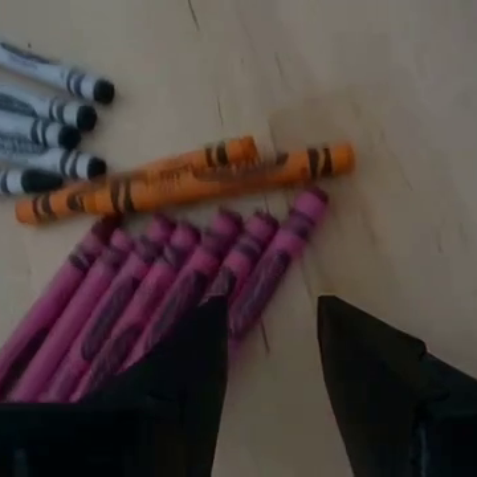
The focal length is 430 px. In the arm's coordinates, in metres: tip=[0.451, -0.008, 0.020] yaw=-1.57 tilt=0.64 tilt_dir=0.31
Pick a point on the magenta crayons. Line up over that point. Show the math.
Magenta crayons: pixel (153, 286)
Spot straight below the gripper: (291, 322)
Error right in the image ≈ -0.040 m
Error up in the image ≈ 0.010 m
Image right, in the arm's axes = (cos(yaw), sin(yaw)) = (cos(-1.57), sin(-1.57)) = (0.001, -1.000)
Image up, in the arm's axes = (-sin(yaw), cos(yaw)) = (1.000, 0.001)
Move = error right · image right + error up · image up = -0.040 · (0.001, -1.000) + 0.010 · (1.000, 0.001) = (0.010, 0.040) m
New position = tip + move = (0.451, -0.008) + (0.010, 0.040) = (0.461, 0.032) m
Length of the move = √(0.010² + 0.040²) = 0.041 m
Lined up before moving (within 0.02 m)? 0.041 ≥ 0.02, so no
